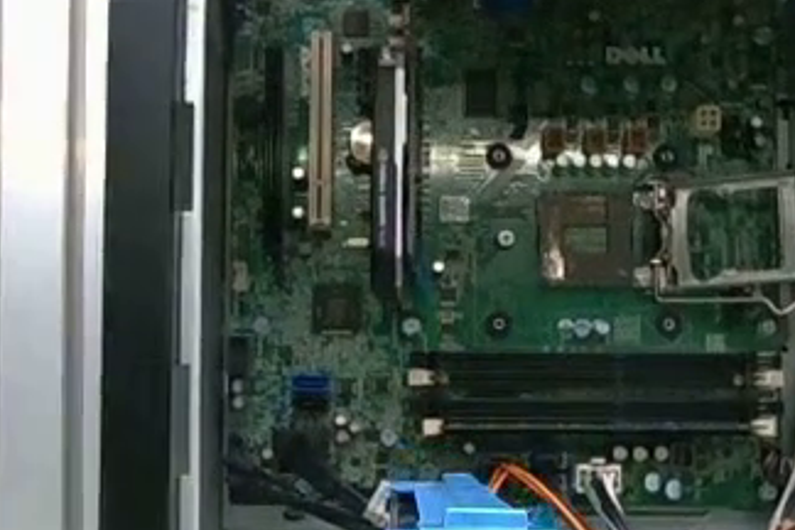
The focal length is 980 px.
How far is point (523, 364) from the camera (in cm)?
42.2
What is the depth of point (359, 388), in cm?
42.9
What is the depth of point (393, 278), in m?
0.36
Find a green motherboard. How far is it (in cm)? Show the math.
Pixel: (602, 209)
Edge pixels: (506, 457), (522, 18)
Size in pixels = √((522 − 506)² + (457 − 18)²) = 439 px
Physical size ≈ 19.7 cm
Distance from the camera = focal length × physical size ÷ size in pixels = 980 × 19.7 ÷ 439 = 44.0 cm
